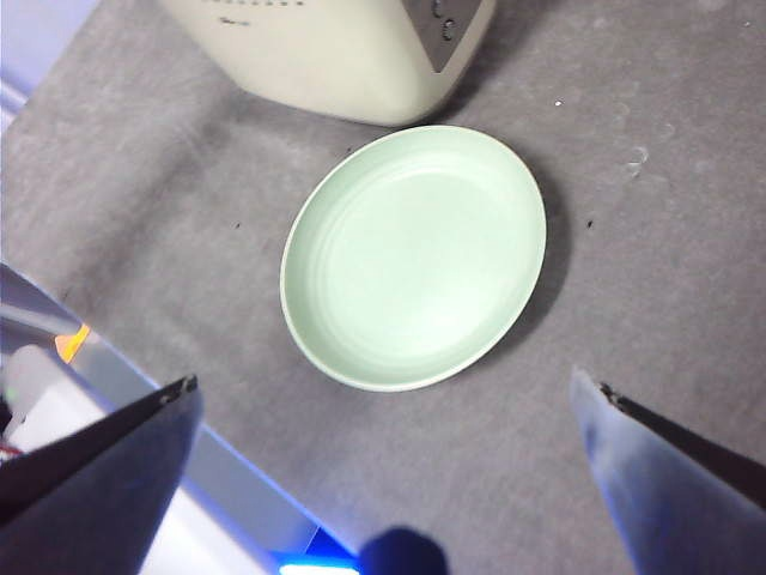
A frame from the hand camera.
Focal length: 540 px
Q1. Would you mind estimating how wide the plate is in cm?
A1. 20 centimetres

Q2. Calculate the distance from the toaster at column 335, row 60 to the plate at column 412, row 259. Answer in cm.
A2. 15 centimetres

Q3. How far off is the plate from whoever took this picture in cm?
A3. 39 centimetres

